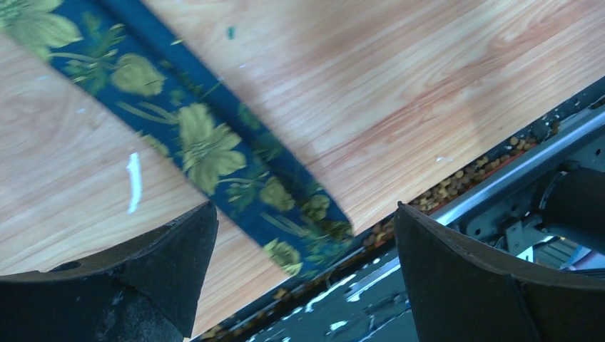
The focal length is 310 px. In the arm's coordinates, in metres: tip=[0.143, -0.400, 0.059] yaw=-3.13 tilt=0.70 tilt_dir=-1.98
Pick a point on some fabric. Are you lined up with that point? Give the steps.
Fabric: pixel (103, 40)
Spot straight below the gripper: (294, 199)
Error right in the picture ≈ -0.081 m
Error up in the picture ≈ 0.076 m
Picture right, in the arm's axes = (cos(yaw), sin(yaw)) = (cos(-3.13), sin(-3.13)) = (-1.000, -0.012)
Picture up, in the arm's axes = (-sin(yaw), cos(yaw)) = (0.012, -1.000)
Move = error right × picture right + error up × picture up = -0.081 × (-1.000, -0.012) + 0.076 × (0.012, -1.000) = (0.082, -0.075) m
Goal = tip + move = (0.143, -0.400) + (0.082, -0.075) = (0.225, -0.475) m
Length of the move = √(0.082² + (-0.075)²) = 0.111 m
Lined up (within 0.02 m)? 0.111 ≥ 0.02, so no
